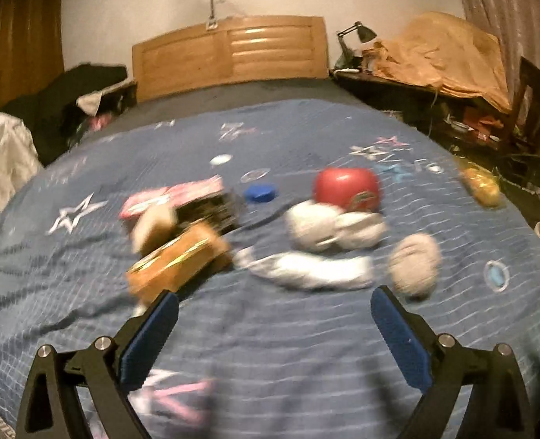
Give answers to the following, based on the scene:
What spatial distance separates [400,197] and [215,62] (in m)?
1.741

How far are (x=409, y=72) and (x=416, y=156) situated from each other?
1179 mm

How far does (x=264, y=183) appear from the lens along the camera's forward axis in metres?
0.362

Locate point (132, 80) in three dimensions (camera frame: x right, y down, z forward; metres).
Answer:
(-1.075, -1.089, 1.424)

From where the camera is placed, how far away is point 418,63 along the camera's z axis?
107.1 centimetres

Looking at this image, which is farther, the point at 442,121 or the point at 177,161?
the point at 442,121

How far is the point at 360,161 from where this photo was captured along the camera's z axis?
39.4 cm

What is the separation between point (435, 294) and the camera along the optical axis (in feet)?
0.570

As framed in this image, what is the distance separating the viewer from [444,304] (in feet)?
0.535

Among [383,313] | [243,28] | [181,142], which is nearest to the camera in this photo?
[383,313]

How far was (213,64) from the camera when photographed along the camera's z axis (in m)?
1.480

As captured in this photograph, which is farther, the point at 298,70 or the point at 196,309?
the point at 298,70

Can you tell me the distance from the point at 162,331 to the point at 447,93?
5.144ft

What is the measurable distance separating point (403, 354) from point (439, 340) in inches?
0.61

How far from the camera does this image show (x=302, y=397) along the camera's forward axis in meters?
0.123

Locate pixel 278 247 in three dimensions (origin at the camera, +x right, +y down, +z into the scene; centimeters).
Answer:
(0.8, 2.8, 24.3)

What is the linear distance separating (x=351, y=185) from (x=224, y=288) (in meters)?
0.161

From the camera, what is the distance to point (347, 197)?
9.23 inches

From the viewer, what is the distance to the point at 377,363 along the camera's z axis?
5.31 inches

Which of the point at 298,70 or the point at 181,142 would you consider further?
the point at 298,70

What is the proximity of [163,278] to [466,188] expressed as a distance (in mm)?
439

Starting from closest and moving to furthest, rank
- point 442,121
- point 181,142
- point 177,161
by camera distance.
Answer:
point 177,161, point 181,142, point 442,121

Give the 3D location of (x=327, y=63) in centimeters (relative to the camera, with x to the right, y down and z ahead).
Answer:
(42.0, -117.5, 149.6)
